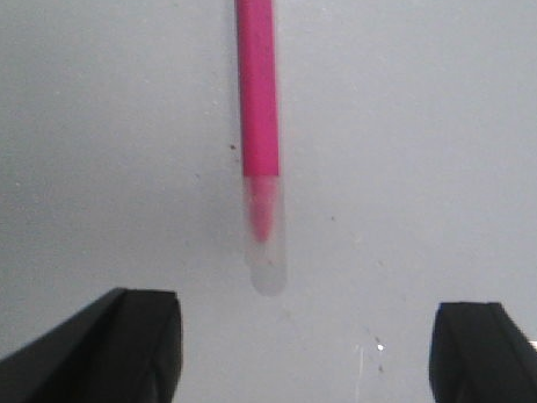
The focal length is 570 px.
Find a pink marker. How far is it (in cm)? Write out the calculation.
Pixel: (262, 191)
Opposite edges: (241, 110), (276, 108)
Size in the image = sqrt((276 - 241)^2 + (110 - 108)^2) = 35 px
Actual size: about 1.5 cm
Depth = focal length * actual size / size in the image = 570 * 1.5 / 35 = 24.4 cm
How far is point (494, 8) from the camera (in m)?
0.243
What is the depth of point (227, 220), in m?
0.242
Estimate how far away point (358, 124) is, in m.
0.242
